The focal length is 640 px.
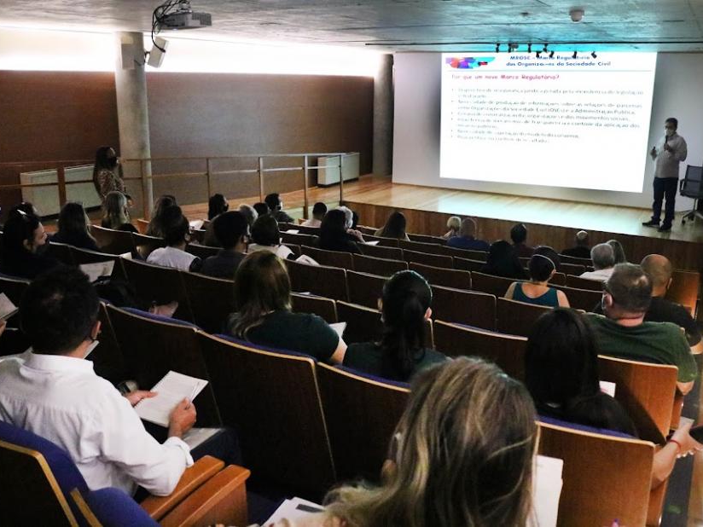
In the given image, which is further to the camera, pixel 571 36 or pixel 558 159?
pixel 558 159

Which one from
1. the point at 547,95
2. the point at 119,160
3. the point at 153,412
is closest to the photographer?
the point at 153,412

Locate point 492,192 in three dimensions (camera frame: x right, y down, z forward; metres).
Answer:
(2.54, -1.28, 11.50)

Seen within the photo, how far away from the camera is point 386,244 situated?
21.1 feet

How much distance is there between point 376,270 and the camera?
478cm

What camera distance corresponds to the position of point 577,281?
469 centimetres

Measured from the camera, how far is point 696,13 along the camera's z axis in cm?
559

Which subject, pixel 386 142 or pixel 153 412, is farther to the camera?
pixel 386 142

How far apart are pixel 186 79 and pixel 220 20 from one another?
131 inches

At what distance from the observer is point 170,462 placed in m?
1.67

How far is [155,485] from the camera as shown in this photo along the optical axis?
1.64 m

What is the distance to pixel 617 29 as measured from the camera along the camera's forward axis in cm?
714

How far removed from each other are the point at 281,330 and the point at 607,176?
907cm

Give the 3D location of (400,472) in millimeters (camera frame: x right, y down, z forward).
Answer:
(81, 346, 1056)

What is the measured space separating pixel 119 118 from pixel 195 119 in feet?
5.64

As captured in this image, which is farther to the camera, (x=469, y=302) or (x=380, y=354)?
(x=469, y=302)

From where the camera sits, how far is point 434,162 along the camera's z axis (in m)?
12.1

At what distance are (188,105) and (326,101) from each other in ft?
11.2

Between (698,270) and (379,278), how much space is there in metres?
5.84

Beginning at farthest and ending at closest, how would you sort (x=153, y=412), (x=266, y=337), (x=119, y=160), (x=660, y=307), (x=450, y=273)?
1. (x=119, y=160)
2. (x=450, y=273)
3. (x=660, y=307)
4. (x=266, y=337)
5. (x=153, y=412)

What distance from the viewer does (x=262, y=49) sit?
11.5 metres

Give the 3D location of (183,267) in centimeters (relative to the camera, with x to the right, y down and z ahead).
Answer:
(-108, 2, 410)

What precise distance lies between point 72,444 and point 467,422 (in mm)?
1105
